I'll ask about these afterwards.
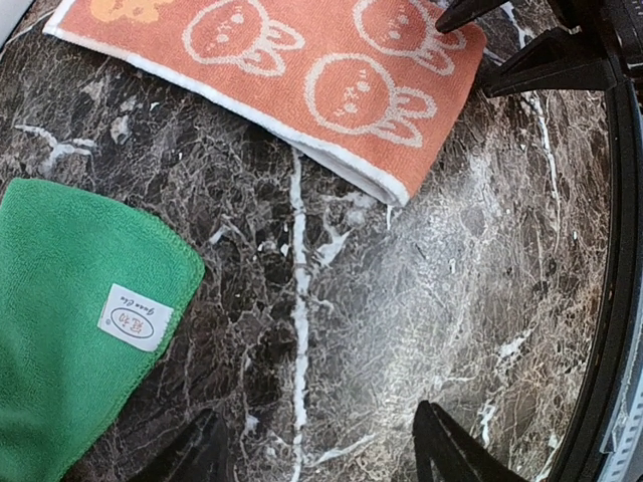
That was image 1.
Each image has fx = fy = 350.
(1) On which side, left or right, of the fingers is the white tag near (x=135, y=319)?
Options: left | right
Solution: left
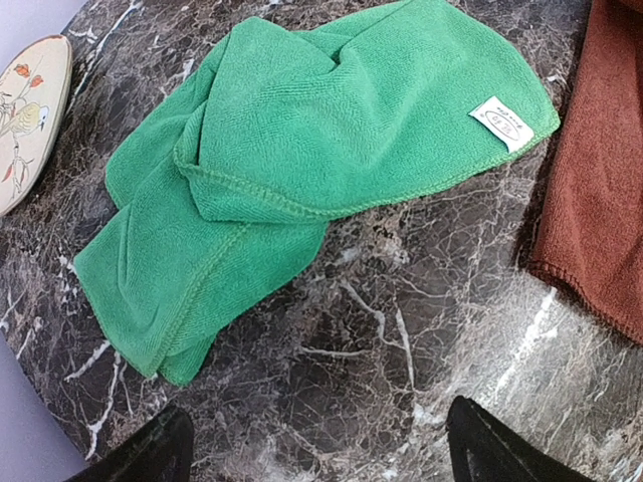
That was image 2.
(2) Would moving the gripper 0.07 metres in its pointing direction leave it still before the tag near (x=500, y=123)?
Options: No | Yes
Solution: Yes
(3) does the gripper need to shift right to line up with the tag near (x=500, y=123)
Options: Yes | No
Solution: Yes
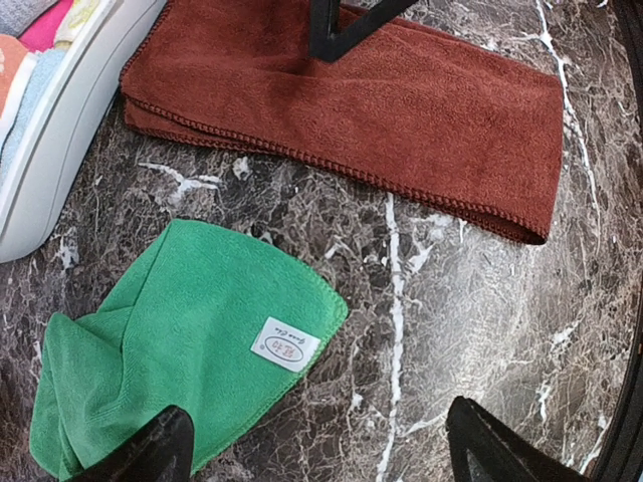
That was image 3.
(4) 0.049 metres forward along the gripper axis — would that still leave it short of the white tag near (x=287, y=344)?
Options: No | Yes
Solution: Yes
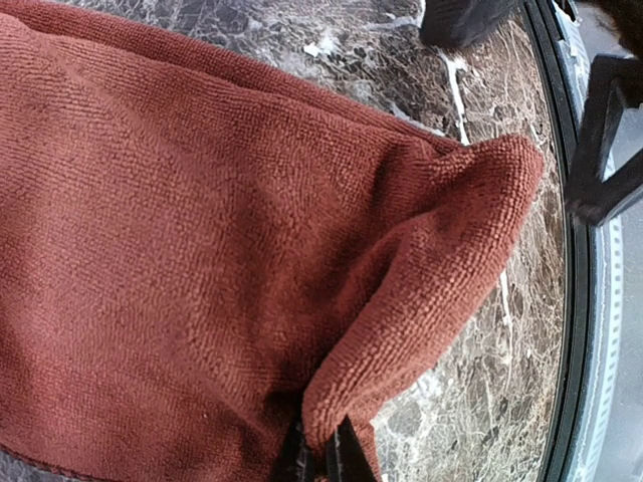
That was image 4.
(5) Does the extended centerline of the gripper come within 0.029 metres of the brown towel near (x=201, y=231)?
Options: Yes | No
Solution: No
